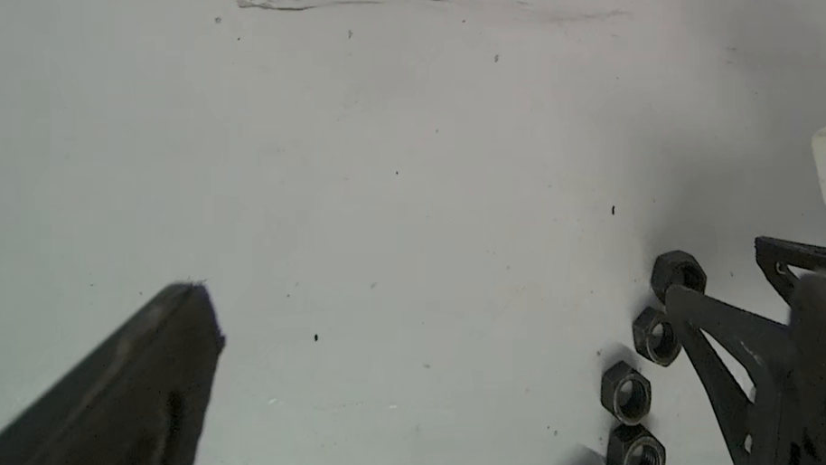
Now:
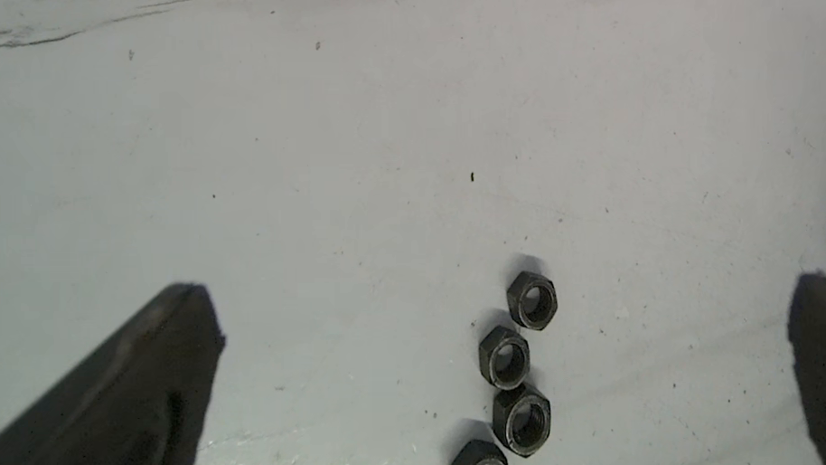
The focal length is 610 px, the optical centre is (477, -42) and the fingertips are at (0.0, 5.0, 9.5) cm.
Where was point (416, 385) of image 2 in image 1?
[542, 398]
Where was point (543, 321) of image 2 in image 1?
[667, 358]
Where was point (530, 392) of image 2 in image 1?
[647, 433]
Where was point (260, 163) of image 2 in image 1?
[434, 154]
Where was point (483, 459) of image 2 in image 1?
out of view
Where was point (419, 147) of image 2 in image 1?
[569, 170]
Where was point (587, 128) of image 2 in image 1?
[721, 187]
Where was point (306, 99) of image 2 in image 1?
[480, 104]
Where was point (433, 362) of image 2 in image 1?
[560, 380]
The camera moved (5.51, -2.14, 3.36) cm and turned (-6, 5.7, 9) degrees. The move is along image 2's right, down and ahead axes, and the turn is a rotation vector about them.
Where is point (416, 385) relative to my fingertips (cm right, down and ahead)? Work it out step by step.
In image 1: (542, 398)
Lens distortion: small
Without the rotation = (542, 398) rotated by (6, -5.7, -9) degrees = (537, 294)
Disparity in x = 537 - 416 = 121 px
Pixels from centre = 537 - 477 = 60 px
Depth = (focal length * move right - pixels from centre * move ahead) / disparity = (610 * 5.51 - 60 * 3.36) / 121 = (3361.1 - 201.6) / 121 = 3159.5 / 121 = 26.1 cm
Right of the camera: about -2.7 cm
Down from the camera: about 17.1 cm
From the fingertips = (right, down, depth) - fingertips = (-2.7, 17.1, 26.1) - (0.0, 5.0, 9.5) = (-2.7, 12.1, 16.6) cm
Would the fingertips close on that exact spot? no
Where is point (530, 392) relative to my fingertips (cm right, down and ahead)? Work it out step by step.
In image 1: (647, 433)
Lens distortion: small
Without the rotation = (647, 433) rotated by (6, -5.7, -9) degrees = (634, 303)
Disparity in x = 634 - 530 = 104 px
Pixels from centre = 634 - 477 = 157 px
Depth = (focal length * move right - pixels from centre * move ahead) / disparity = (610 * 5.51 - 157 * 3.36) / 104 = (3361.1 - 527.52) / 104 = 2833.58 / 104 = 27.2 cm
Right of the camera: about 2.3 cm
Down from the camera: about 18.1 cm
From the fingertips = (right, down, depth) - fingertips = (2.3, 18.1, 27.2) - (0.0, 5.0, 9.5) = (2.3, 13.1, 17.7) cm
Would the fingertips close on that exact spot? no
